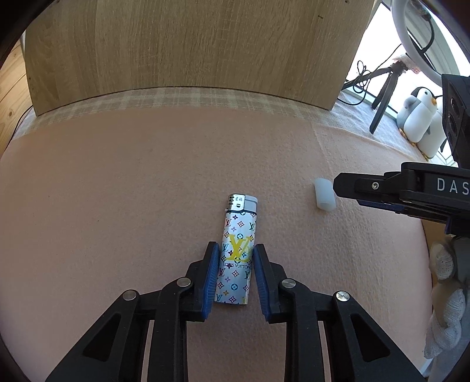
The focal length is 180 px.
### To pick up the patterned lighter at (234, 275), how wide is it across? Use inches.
approx. 0.8 in

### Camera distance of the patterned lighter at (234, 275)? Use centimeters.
approx. 10.6 cm

